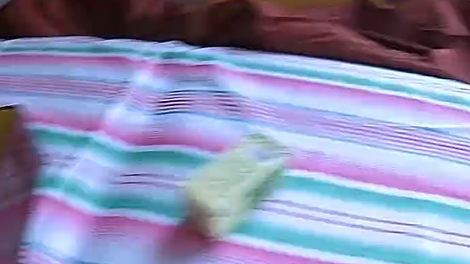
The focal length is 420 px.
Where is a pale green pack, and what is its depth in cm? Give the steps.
Position in the image: (233, 182)
Edge pixels: (191, 225), (274, 138)
Span in pixels = √((274 - 191)² + (225 - 138)²) = 120 px
True span ≈ 7.8 cm
Depth = focal length · true span / span in pixels = 420 · 7.8 / 120 = 27.3 cm
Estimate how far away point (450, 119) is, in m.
0.336
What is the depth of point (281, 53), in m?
0.409
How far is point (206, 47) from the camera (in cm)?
41.5
